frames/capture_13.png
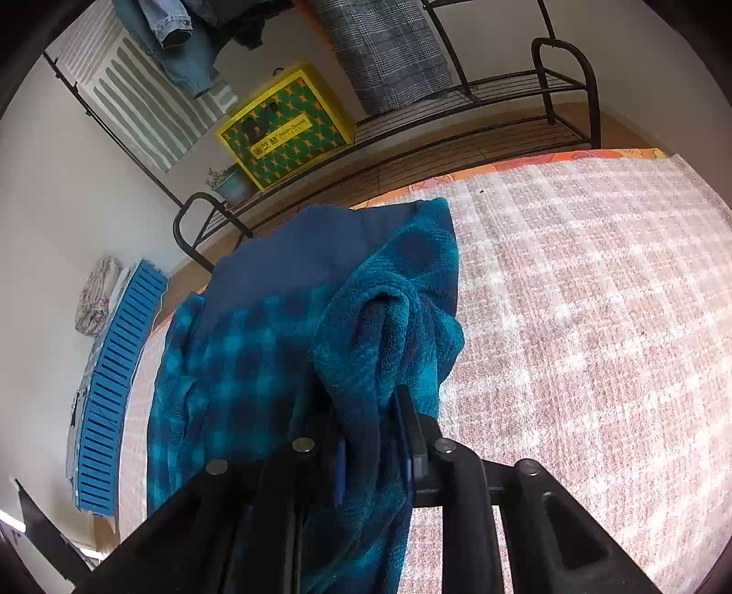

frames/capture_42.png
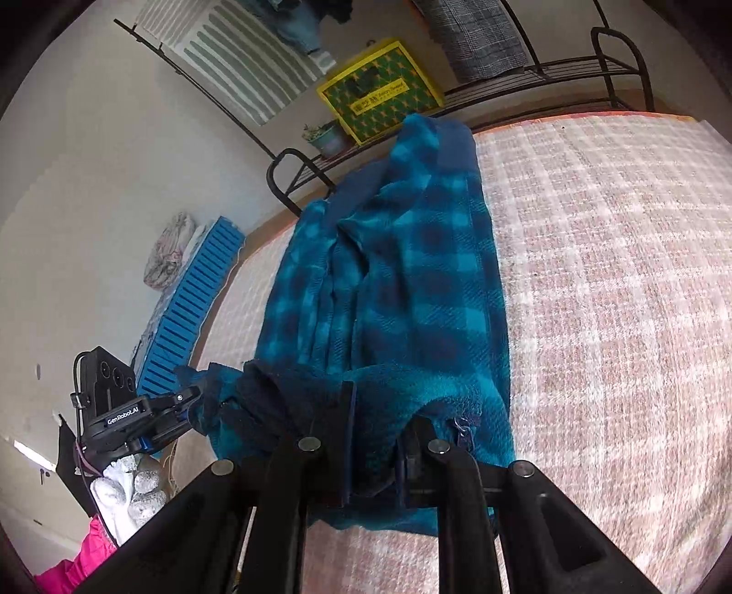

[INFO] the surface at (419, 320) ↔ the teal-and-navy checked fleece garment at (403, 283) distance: 4.2 centimeters
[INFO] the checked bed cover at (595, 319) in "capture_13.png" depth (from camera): 14.1 centimeters
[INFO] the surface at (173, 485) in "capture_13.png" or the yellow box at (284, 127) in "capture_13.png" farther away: The yellow box at (284, 127) in "capture_13.png"
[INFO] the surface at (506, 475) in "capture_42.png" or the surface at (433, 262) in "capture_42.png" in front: The surface at (506, 475) in "capture_42.png"
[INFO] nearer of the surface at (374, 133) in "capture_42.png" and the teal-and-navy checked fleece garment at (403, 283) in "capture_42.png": The teal-and-navy checked fleece garment at (403, 283) in "capture_42.png"
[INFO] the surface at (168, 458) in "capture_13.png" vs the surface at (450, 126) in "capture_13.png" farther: The surface at (450, 126) in "capture_13.png"
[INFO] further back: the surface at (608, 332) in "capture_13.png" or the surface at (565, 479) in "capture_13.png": The surface at (608, 332) in "capture_13.png"
